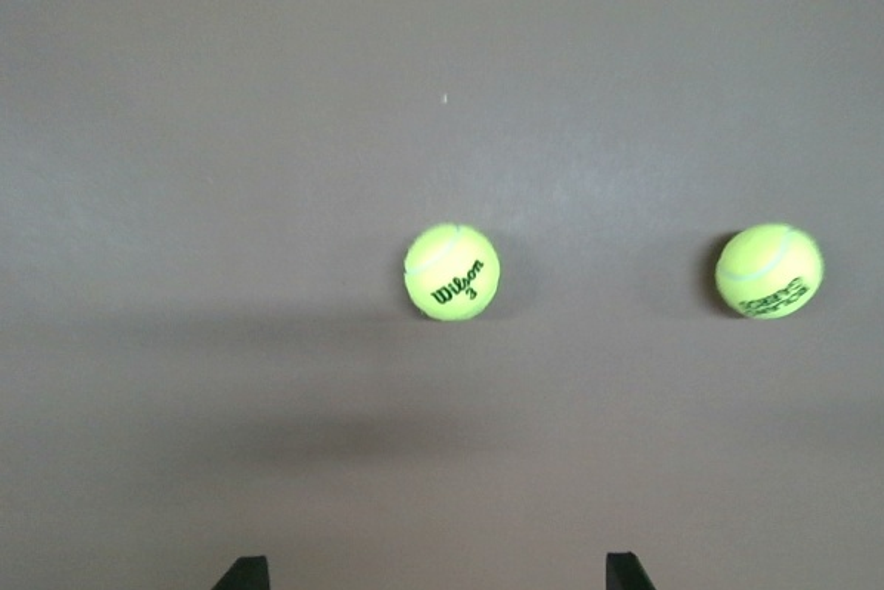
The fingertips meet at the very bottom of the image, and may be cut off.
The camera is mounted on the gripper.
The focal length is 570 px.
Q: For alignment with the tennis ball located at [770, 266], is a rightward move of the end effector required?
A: yes
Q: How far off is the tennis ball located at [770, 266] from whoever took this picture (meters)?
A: 0.39 m
